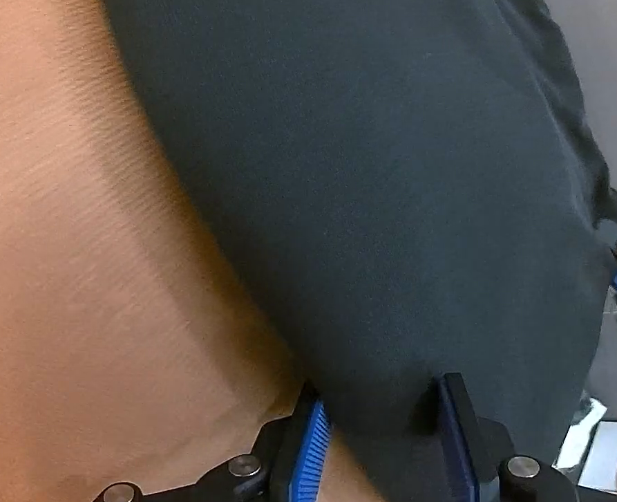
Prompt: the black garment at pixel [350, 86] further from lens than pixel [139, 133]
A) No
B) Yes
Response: B) Yes

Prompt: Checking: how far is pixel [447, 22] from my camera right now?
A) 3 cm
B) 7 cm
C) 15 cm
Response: C) 15 cm

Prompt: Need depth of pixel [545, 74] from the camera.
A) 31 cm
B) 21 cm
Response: B) 21 cm

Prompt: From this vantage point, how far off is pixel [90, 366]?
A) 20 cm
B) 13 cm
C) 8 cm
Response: C) 8 cm

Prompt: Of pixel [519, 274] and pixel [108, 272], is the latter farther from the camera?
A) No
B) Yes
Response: A) No

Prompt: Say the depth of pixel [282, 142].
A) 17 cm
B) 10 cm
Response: B) 10 cm

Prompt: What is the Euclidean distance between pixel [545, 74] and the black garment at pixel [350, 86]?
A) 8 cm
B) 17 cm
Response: B) 17 cm

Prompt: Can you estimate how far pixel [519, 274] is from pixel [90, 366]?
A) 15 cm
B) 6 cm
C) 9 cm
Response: A) 15 cm

